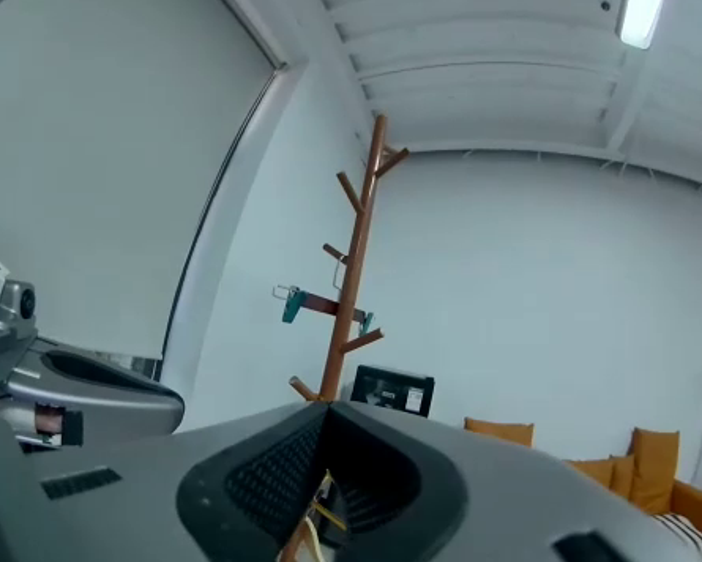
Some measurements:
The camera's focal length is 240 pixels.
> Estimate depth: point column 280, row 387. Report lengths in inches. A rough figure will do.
43 in
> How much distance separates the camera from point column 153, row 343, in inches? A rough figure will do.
28 in
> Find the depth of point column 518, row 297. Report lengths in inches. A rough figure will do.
53 in
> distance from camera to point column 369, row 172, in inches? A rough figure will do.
21 in
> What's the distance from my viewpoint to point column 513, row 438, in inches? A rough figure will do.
40 in
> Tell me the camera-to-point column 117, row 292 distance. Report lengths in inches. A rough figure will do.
23 in
